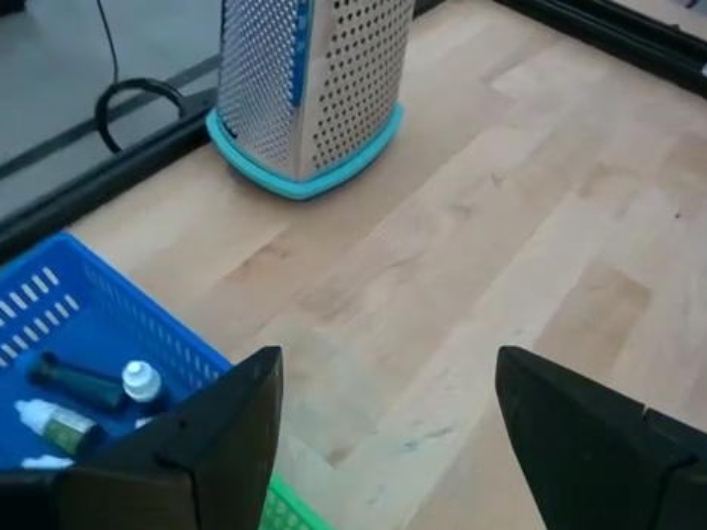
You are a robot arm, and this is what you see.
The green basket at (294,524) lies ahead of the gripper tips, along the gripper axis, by 71 mm.
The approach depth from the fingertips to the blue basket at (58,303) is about 175 mm.
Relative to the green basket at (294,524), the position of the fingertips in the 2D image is higher.
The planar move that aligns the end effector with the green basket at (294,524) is 32 mm left and 123 mm down.
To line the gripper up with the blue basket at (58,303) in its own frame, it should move 183 mm left and 60 mm down.
